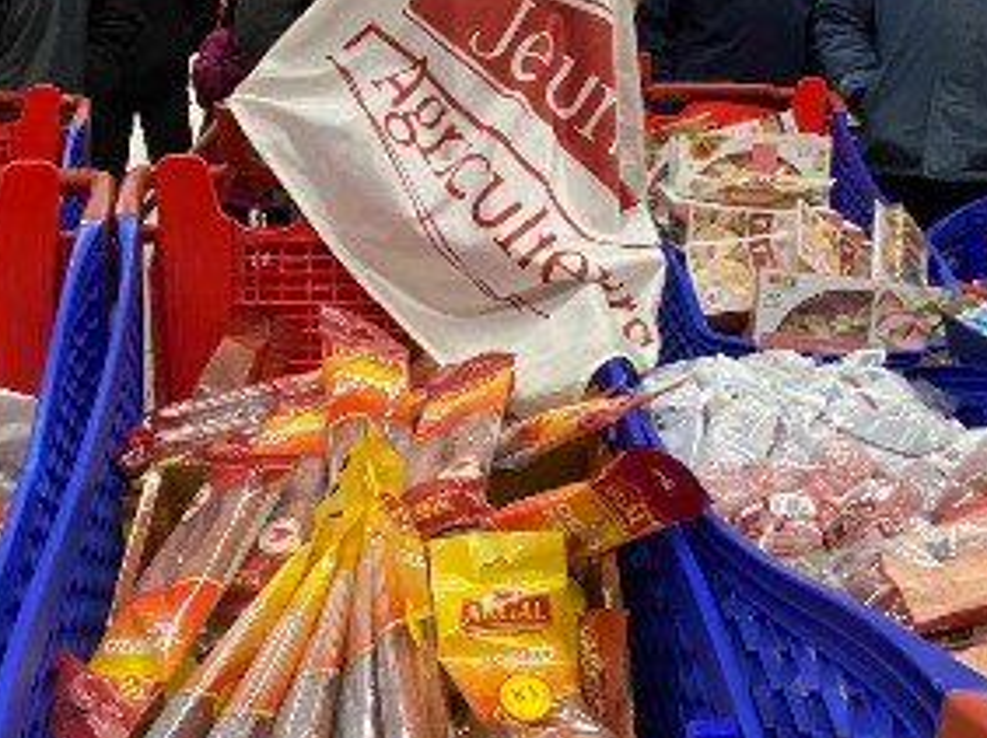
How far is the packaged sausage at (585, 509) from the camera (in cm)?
141.0
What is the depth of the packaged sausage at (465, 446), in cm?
166.9
